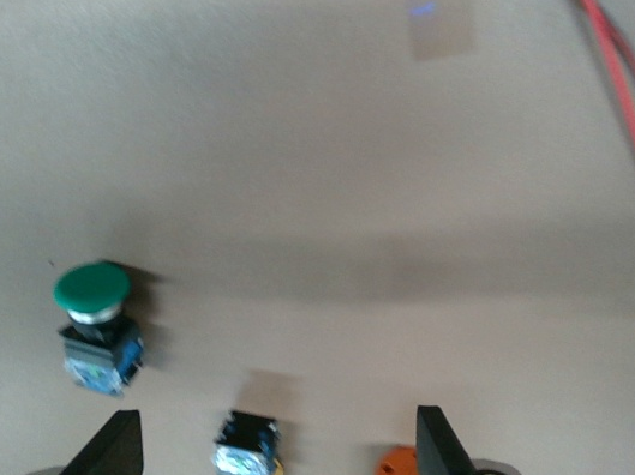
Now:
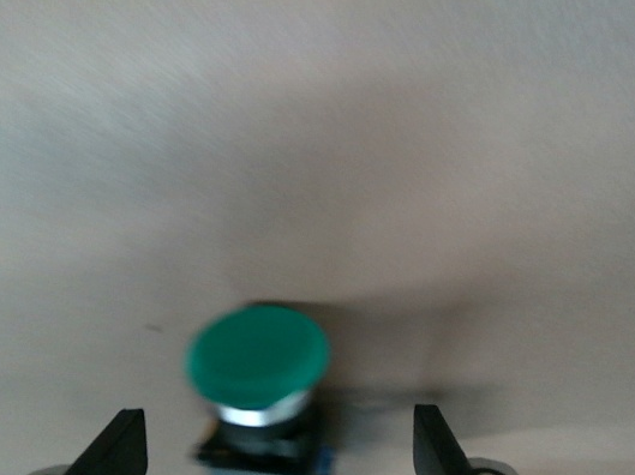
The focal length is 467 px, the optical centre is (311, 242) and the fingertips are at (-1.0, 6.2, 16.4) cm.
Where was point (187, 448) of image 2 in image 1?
[58, 327]
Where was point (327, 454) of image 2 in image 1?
[129, 343]
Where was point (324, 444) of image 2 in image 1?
[126, 338]
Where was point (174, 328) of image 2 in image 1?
[62, 265]
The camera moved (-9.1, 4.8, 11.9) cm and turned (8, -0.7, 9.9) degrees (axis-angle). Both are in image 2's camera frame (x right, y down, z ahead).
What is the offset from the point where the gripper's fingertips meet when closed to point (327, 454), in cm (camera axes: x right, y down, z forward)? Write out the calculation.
Same point in image 1: (129, 343)
Lens distortion: small
Without the rotation = (129, 343) rotated by (-8, 0.7, -9.9) degrees = (154, 444)
Parallax in x = 154 - 327 = -173 px
Pixels from centre = 154 - 311 = -157 px
Depth = (focal length * move right - pixels from centre * move ahead) / parallax = (467 * (-9.1) - (-157) * 11.9) / (-173) = (-4249.7 - (-1868.3)) / (-173) = -2381.4 / (-173) = 13.8 cm
Right of the camera = (x - centre x) * depth / focal length = (327 - 311) * 13.8 / 467 = 0.5 cm
Down from the camera = (y - centre y) * depth / focal length = (454 - 242) * 13.8 / 467 = 6.3 cm
From the fingertips = (right, down, depth) - fingertips = (0.5, 6.3, 13.8) - (-1.0, 6.2, 16.4) = (1.5, 0.1, -2.6) cm
Between the fingers? maybe
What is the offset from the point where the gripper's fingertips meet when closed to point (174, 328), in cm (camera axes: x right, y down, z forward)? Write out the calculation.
Same point in image 1: (62, 265)
Lens distortion: small
Without the rotation = (62, 265) rotated by (-8, 0.7, -9.9) degrees = (77, 374)
Parallax in x = 77 - 174 = -97 px
Pixels from centre = 77 - 311 = -234 px
Depth = (focal length * move right - pixels from centre * move ahead) / parallax = (467 * (-9.1) - (-234) * 11.9) / (-97) = (-4249.7 - (-2784.6)) / (-97) = -1465.1 / (-97) = 15.1 cm
Right of the camera = (x - centre x) * depth / focal length = (174 - 311) * 15.1 / 467 = -4.4 cm
Down from the camera = (y - centre y) * depth / focal length = (328 - 242) * 15.1 / 467 = 2.8 cm
From the fingertips = (right, down, depth) - fingertips = (-4.4, 2.8, 15.1) - (-1.0, 6.2, 16.4) = (-3.4, -3.4, -1.3) cm
Between the fingers? no
